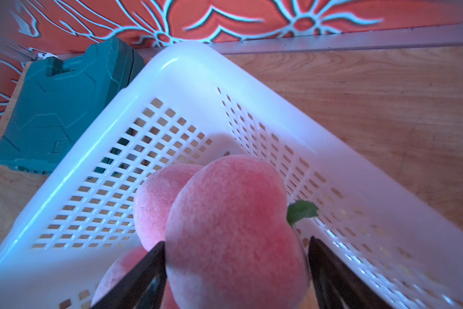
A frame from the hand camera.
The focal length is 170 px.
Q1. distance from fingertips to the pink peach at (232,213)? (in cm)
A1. 4 centimeters

